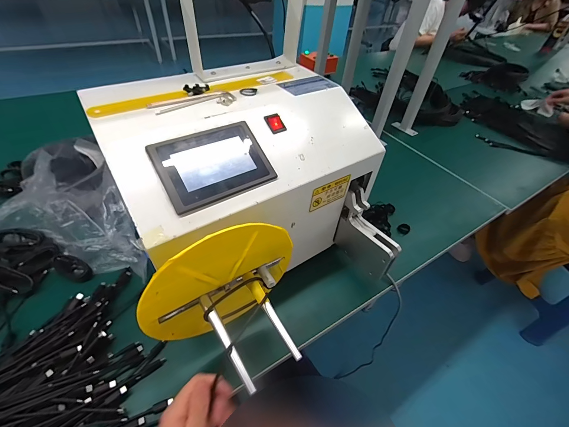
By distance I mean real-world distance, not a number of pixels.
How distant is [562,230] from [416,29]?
2.907ft

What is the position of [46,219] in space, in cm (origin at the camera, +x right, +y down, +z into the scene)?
(-47.8, 1.1, 54.2)

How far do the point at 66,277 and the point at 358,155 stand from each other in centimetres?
56.6

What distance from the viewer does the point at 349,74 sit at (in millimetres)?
1049

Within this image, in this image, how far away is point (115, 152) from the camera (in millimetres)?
318

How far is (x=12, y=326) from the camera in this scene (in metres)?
0.421

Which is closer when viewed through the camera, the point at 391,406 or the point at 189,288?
the point at 189,288

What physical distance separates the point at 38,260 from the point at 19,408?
0.267 metres

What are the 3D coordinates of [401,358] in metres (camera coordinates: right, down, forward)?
(0.579, 0.716, 1.341)

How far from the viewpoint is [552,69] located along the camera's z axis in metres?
1.527

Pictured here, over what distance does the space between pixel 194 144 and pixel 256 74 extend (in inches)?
9.08

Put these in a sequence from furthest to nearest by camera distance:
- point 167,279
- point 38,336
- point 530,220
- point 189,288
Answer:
1. point 530,220
2. point 38,336
3. point 189,288
4. point 167,279

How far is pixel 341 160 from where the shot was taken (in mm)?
422

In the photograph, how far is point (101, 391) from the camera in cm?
37.6

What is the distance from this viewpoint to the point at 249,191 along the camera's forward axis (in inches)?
14.03

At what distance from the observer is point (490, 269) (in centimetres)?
125.5

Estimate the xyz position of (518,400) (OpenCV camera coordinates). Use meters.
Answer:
(1.044, 0.831, 1.205)

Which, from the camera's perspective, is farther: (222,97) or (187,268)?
(222,97)

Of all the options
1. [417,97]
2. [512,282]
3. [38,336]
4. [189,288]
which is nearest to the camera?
[189,288]

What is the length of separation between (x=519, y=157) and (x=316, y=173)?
899 millimetres

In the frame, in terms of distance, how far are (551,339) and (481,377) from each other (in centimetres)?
34.0

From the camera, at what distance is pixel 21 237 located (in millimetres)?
523

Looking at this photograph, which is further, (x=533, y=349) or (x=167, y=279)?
(x=533, y=349)
